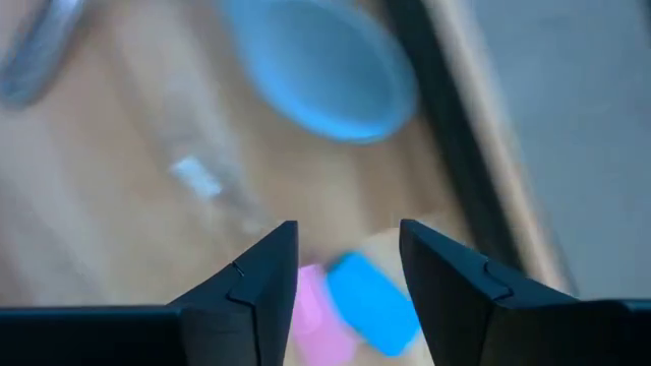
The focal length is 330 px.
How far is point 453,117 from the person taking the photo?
0.160 m

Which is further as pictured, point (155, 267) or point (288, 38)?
point (155, 267)

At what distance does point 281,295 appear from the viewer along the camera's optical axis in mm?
79

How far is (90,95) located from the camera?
16.8cm

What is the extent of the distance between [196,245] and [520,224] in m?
0.167

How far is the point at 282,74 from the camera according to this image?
156 mm

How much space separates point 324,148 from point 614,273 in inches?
7.26

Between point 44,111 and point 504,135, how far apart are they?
23.4cm

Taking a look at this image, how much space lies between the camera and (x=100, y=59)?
16.7 centimetres

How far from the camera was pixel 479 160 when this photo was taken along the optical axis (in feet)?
0.531

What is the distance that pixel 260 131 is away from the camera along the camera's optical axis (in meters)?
0.172

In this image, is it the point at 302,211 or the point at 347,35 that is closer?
the point at 347,35

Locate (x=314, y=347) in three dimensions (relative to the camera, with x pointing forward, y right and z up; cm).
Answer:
(17.5, -0.5, -8.8)

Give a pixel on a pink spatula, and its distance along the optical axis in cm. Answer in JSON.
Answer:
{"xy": [309, 298], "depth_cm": 17.0}

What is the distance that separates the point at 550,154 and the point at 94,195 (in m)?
0.251

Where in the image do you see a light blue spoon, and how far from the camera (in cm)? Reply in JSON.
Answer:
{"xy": [316, 70], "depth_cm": 15.6}

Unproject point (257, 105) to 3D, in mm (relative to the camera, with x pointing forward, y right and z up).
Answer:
(171, -34, 39)

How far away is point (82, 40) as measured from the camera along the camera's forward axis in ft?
0.543

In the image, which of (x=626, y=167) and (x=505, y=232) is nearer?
(x=505, y=232)

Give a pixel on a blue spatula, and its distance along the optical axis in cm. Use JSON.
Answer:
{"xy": [371, 295], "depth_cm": 17.5}
